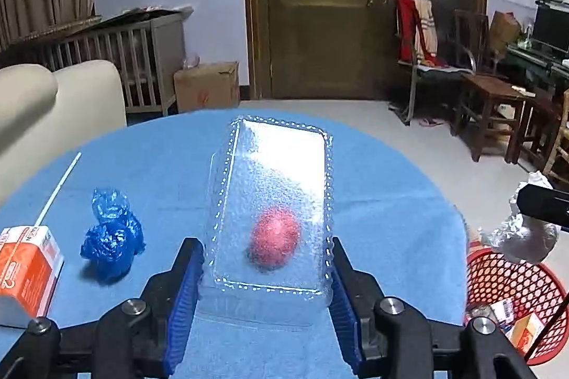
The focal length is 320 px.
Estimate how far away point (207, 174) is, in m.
0.612
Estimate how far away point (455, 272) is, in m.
0.356
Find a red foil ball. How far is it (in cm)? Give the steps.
Position in the image: (276, 236)
Endpoints: (251, 232), (298, 245)
Size in pixels = √((298 - 251)² + (245 - 232)²) = 49 px
Physical size ≈ 1.6 cm
Distance from the camera = focal length × physical size / size in pixels = 320 × 1.6 / 49 = 10.4 cm
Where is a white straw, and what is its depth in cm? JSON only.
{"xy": [53, 196], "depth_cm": 55.7}
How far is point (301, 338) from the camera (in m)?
0.308
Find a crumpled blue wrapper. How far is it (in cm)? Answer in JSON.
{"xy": [112, 236], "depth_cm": 38.0}
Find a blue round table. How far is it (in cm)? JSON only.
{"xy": [390, 223], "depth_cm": 45.8}
